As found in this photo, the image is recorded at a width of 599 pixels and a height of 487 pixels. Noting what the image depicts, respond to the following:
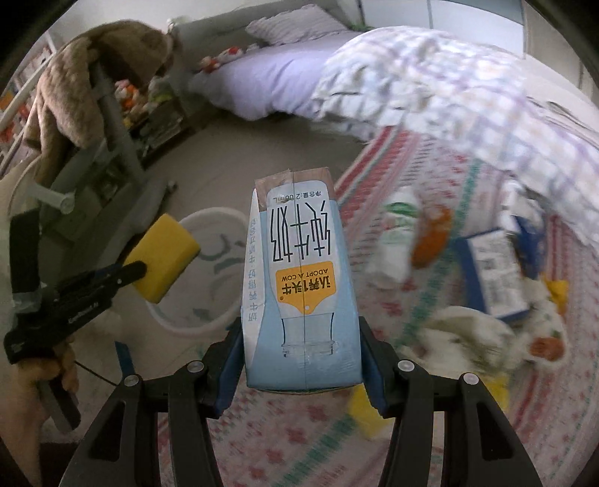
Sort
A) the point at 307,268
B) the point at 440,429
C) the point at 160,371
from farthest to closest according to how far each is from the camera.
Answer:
the point at 160,371, the point at 440,429, the point at 307,268

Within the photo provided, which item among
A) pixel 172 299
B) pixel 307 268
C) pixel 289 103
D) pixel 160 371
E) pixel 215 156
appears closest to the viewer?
pixel 307 268

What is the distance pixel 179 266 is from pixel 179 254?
0.01m

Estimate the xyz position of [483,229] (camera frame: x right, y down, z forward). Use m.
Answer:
(0.210, -0.039, 0.204)

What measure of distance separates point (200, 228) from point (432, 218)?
31.7 centimetres

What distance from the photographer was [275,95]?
0.60 m

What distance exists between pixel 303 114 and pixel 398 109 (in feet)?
1.23

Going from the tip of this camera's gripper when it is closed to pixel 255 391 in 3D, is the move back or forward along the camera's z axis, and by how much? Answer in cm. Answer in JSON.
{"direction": "forward", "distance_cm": 4.9}

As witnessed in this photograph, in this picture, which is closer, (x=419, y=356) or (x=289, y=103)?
(x=419, y=356)

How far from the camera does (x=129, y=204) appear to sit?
792 mm

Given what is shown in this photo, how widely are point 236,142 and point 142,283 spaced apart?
103.4 cm

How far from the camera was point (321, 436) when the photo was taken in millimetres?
149

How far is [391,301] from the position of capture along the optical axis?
0.639 feet

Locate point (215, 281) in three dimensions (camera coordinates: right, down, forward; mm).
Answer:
(-165, 35, 421)

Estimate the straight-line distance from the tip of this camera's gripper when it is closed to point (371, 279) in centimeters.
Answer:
10.4

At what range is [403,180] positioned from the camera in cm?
26.0

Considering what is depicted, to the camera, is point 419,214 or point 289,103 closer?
point 419,214

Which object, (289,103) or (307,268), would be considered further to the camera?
(289,103)

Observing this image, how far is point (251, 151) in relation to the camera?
0.93 meters

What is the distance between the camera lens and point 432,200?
0.24 metres

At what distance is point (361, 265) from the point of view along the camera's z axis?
0.22 metres

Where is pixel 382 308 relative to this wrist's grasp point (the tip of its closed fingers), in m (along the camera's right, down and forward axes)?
(0.070, 0.004, 0.064)

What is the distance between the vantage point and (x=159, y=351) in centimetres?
54.7

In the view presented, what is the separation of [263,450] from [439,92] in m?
0.50

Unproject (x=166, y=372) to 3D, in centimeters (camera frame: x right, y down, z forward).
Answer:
(-37.5, 30.4, 51.1)

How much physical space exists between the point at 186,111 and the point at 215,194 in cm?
92.1

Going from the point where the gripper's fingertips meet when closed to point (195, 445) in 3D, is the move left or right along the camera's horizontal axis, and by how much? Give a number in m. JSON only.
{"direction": "left", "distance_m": 0.028}
